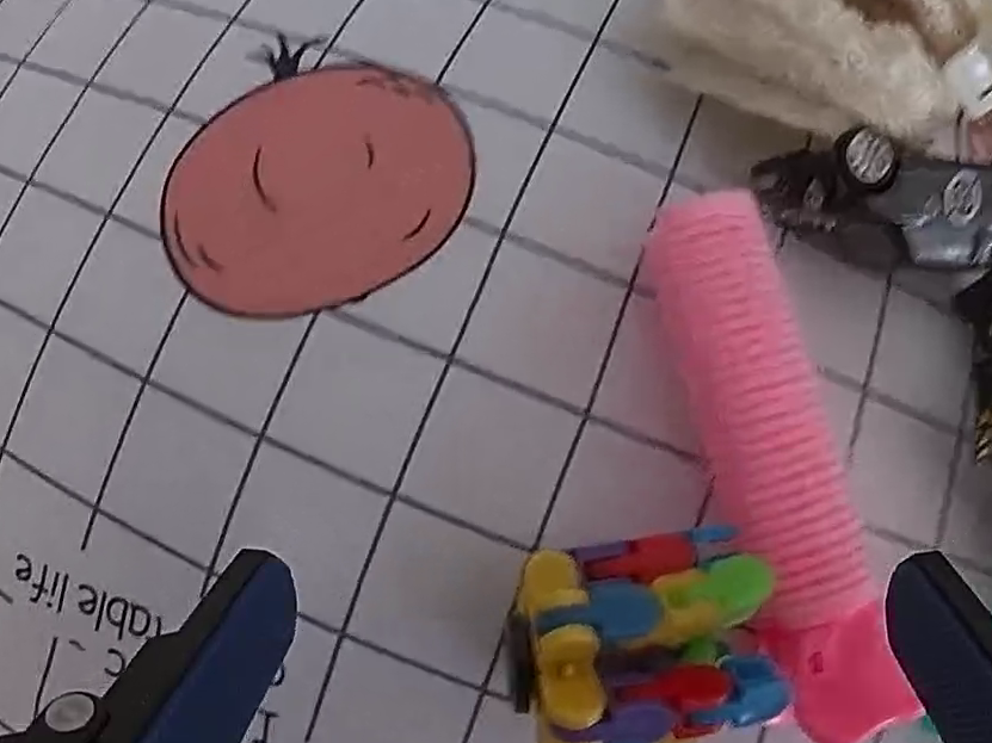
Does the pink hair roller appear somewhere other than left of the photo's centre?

yes

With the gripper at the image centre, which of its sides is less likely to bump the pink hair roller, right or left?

left

